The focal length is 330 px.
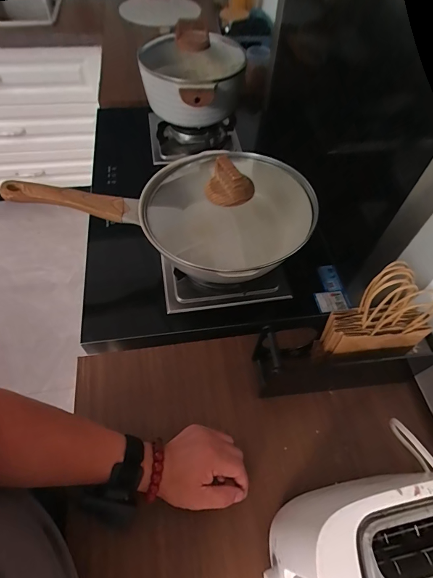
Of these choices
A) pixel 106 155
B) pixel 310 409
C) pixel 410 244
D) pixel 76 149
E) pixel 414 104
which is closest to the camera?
pixel 410 244

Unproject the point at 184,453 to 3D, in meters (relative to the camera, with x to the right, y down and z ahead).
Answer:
(-0.039, 0.204, 0.411)

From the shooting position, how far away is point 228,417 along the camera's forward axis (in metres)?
0.518

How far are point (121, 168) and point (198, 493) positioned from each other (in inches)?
41.16

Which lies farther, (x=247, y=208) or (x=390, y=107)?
(x=390, y=107)

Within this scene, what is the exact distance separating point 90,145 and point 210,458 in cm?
149.1

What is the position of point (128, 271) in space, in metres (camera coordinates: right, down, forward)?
(-0.208, -0.042, 0.785)

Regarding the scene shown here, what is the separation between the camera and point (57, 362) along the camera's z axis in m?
1.390

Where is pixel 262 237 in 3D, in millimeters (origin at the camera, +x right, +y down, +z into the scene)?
(83, -94, 602)

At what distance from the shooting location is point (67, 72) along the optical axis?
4.078ft

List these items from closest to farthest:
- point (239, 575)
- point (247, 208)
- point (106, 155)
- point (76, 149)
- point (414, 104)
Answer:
point (239, 575) → point (247, 208) → point (414, 104) → point (106, 155) → point (76, 149)

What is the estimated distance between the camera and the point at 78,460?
0.368 metres

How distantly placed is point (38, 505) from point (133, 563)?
0.132m

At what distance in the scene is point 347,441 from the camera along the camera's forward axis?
479 millimetres

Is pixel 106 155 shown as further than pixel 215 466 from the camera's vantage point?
Yes

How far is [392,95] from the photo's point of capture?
78.6cm

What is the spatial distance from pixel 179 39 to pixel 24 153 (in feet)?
3.379

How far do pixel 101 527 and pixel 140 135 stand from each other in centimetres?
98.1

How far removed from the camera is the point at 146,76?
75.0 centimetres

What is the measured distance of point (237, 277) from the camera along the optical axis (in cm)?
49.0

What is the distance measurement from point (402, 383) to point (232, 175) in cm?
42.0

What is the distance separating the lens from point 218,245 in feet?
1.959

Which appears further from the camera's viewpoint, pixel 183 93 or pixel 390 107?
pixel 390 107
